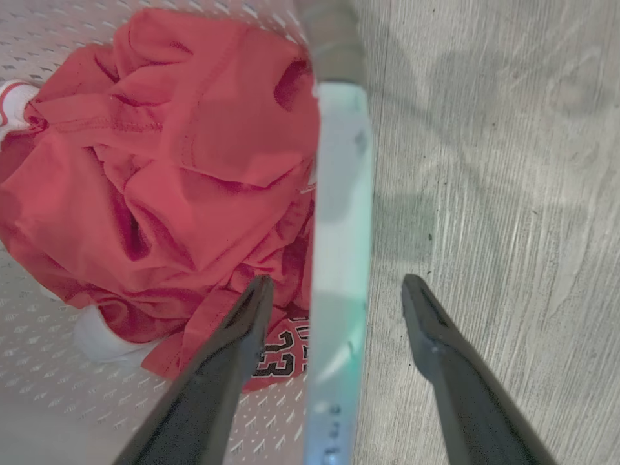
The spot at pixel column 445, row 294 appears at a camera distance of 22.9 centimeters.
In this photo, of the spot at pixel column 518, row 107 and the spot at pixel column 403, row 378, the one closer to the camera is the spot at pixel column 518, row 107.
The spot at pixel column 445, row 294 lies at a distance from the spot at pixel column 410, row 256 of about 3.9 centimeters.
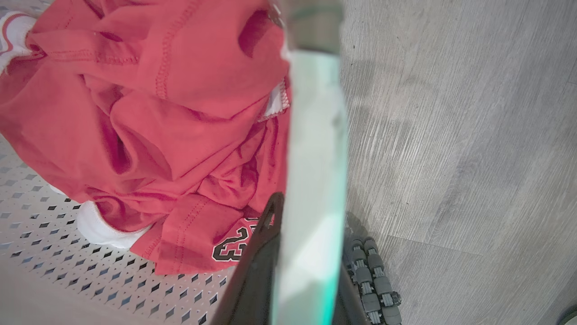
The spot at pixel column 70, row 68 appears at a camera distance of 12.7 centimeters.
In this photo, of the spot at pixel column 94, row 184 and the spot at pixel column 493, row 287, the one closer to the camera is the spot at pixel column 94, row 184.
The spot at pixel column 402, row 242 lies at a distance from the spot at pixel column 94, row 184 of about 46.0 centimeters.
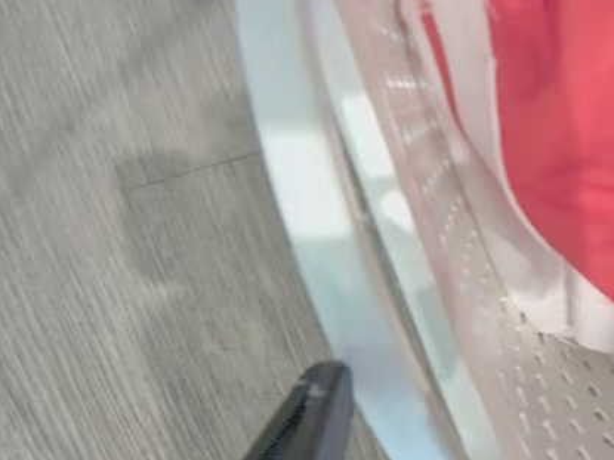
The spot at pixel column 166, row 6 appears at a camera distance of 28.0 centimeters.
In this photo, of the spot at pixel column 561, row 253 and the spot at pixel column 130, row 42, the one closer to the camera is the spot at pixel column 561, row 253.
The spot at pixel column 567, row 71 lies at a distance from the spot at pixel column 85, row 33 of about 17.5 centimeters.
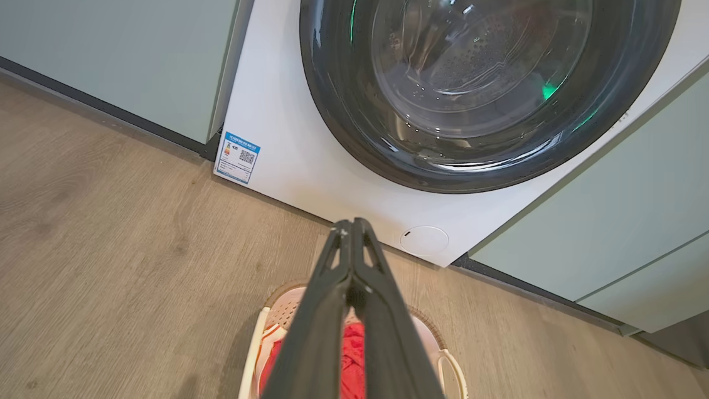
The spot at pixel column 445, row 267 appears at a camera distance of 85.7 centimeters.
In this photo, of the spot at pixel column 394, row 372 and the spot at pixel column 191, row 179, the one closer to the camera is the spot at pixel column 394, row 372.
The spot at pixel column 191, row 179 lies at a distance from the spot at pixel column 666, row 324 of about 150.9 centimeters.
